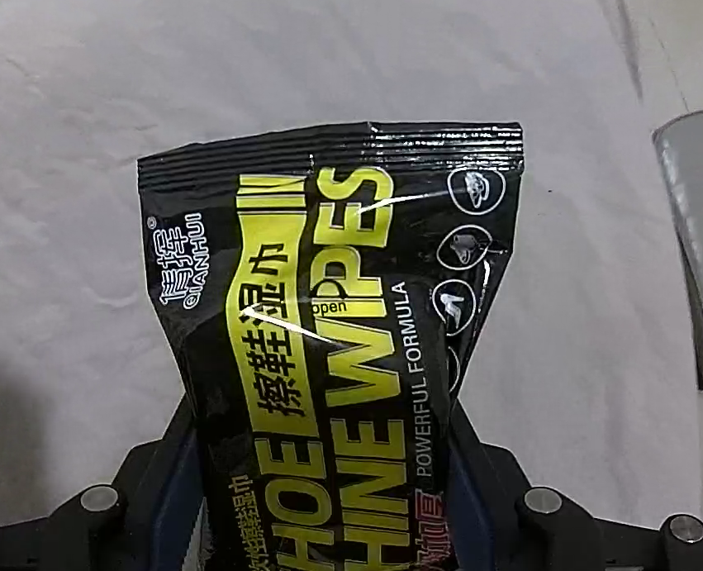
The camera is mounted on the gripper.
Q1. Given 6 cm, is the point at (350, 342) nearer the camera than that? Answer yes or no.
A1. no

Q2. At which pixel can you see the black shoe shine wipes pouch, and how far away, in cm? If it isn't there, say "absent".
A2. (332, 321), 9 cm

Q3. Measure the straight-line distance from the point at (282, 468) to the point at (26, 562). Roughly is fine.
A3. 5 cm

